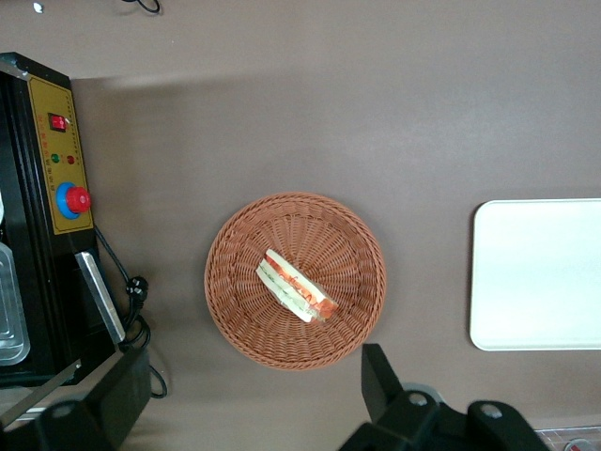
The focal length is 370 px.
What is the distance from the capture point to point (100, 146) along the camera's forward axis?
62.7 centimetres

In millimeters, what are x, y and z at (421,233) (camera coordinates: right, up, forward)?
(204, -6, 629)

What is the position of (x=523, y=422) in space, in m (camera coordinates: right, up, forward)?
(0.059, -0.051, 0.097)

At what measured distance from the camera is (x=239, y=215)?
583mm

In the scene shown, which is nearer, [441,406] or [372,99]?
[441,406]

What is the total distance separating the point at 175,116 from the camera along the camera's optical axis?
0.62 m

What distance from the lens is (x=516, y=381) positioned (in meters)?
0.66

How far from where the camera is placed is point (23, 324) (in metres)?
0.51

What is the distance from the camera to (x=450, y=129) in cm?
60.7

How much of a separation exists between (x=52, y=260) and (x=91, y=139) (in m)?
0.23

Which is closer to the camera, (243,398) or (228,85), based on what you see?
(228,85)

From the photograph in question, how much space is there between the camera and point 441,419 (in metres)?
0.10

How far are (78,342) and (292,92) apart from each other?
0.52 metres

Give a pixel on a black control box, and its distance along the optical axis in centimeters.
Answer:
[58,169], 54.8 centimeters

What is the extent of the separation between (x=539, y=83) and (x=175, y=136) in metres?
0.61

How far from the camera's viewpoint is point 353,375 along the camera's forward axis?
663mm

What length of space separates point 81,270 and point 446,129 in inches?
24.39

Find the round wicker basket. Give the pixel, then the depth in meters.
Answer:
[236,310], 0.628 meters

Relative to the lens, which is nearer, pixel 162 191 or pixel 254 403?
pixel 162 191
